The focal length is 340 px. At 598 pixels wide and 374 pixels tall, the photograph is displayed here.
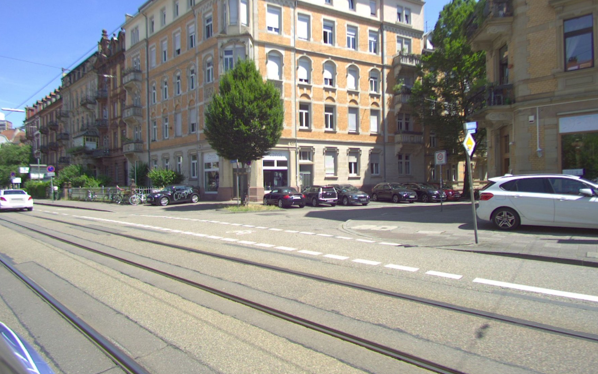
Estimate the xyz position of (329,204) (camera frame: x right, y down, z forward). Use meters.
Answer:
(2.03, 1.14, 22.70)

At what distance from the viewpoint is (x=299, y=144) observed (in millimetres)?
28845

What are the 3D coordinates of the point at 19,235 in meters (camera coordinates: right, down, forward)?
(-8.83, 1.48, 10.46)

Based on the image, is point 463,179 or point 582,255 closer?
point 582,255

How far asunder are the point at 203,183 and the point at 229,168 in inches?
142

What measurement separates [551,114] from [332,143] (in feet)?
60.1

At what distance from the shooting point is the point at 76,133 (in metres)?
50.7

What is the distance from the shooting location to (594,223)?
873cm

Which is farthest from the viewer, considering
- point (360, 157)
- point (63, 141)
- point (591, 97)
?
point (63, 141)

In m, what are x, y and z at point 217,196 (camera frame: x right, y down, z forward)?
(-6.69, 0.76, 27.55)

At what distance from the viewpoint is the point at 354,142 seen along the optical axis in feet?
103

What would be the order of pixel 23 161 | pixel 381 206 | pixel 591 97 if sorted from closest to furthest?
pixel 591 97 < pixel 381 206 < pixel 23 161

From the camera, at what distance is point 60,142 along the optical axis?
2134 inches

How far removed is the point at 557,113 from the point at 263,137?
591 inches

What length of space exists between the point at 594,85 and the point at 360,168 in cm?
2009

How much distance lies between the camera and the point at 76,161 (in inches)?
1785

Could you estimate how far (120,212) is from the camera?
67.2ft

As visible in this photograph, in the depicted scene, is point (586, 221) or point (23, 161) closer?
point (586, 221)

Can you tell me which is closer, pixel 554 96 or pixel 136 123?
pixel 554 96

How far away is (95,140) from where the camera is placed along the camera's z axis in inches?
1763

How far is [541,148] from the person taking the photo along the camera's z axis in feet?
44.6

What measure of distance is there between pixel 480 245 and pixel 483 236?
1.19 meters

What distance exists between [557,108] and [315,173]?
60.6ft
